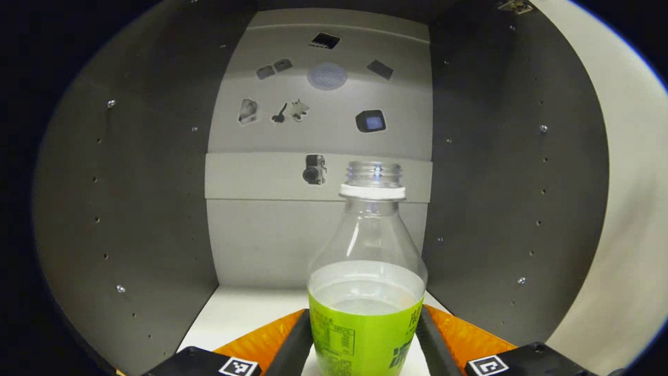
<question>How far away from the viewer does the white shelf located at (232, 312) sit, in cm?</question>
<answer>25.0 centimeters</answer>
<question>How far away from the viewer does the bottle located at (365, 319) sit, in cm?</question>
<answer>8.8 centimeters</answer>
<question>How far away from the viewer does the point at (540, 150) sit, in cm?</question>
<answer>13.5 centimeters</answer>
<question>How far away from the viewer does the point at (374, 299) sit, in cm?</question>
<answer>9.2 centimeters</answer>
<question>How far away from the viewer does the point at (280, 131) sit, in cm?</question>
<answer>31.3 centimeters</answer>
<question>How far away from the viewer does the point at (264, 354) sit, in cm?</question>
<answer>7.7 centimeters</answer>
